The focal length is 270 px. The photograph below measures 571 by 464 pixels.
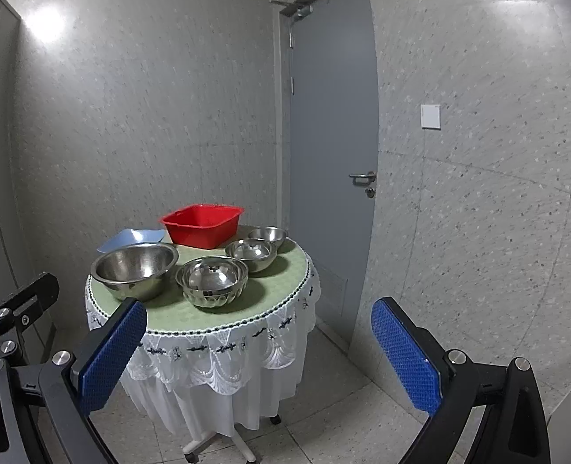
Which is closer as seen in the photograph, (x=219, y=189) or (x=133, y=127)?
(x=133, y=127)

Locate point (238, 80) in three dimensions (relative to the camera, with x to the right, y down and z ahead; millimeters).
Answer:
(-302, -1035, 1642)

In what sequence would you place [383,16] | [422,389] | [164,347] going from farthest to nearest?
[383,16]
[164,347]
[422,389]

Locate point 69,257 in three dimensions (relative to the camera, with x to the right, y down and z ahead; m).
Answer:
(-1.444, 0.194, 1.418)

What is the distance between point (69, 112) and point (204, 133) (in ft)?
3.033

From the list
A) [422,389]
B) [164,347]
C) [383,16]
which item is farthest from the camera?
[383,16]

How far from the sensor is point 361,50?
43.04 inches

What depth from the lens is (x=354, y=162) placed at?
4.425 ft

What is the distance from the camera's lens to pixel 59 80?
41.44 inches

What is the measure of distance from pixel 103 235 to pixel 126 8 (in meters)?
1.552

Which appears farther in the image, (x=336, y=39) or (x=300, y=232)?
(x=300, y=232)

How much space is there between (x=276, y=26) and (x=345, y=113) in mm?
984

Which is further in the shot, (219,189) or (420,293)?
(219,189)

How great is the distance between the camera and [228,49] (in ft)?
5.044

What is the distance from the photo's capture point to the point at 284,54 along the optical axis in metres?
1.677

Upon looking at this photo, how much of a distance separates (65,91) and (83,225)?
2.911 feet

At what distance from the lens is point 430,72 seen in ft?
2.615

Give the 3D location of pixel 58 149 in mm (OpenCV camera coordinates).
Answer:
(-1386, -503, 1197)

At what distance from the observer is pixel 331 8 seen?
1.169 metres

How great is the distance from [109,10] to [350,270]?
225.5cm

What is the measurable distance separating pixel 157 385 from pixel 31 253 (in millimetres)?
1561

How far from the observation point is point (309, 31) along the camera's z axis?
1410 millimetres

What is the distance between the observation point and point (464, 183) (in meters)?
0.802
